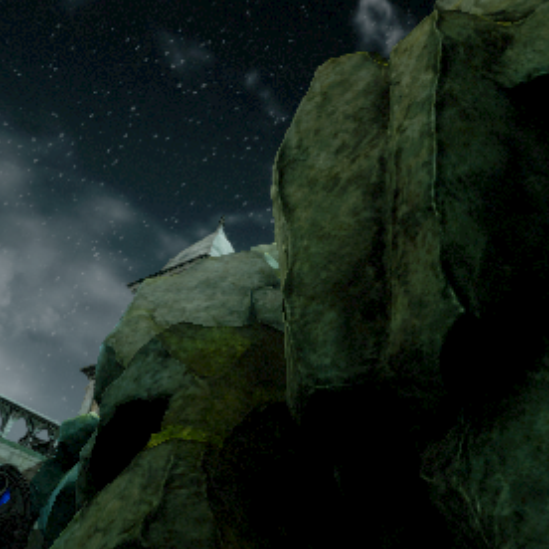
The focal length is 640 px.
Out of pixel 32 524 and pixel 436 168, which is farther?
pixel 32 524

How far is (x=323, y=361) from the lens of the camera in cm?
620

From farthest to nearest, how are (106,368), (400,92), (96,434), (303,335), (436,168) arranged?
(106,368)
(96,434)
(400,92)
(303,335)
(436,168)

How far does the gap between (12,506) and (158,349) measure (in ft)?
53.8

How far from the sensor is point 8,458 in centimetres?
2274

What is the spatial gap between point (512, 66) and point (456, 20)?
918mm

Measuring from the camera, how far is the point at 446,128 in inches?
249

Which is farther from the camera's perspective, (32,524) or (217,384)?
(32,524)

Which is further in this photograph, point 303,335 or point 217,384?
point 217,384

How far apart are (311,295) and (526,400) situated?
2.52 meters

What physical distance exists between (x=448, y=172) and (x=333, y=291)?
169 cm

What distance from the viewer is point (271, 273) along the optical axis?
15.5 metres

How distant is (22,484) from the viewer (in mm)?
22878

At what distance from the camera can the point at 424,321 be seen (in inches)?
211

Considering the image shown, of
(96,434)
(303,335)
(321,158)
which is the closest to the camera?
(303,335)

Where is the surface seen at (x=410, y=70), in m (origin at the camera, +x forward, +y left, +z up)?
(7.23, -1.59, 2.32)

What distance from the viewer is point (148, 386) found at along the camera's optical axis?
8706 millimetres

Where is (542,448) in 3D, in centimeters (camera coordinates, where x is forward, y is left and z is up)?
(473, -214, -140)

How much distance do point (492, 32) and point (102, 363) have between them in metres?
10.2

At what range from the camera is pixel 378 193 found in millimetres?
7011

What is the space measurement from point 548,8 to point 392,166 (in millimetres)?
2913

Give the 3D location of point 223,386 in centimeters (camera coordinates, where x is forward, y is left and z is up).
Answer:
(825, 58, -144)

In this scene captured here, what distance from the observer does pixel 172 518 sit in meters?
6.21
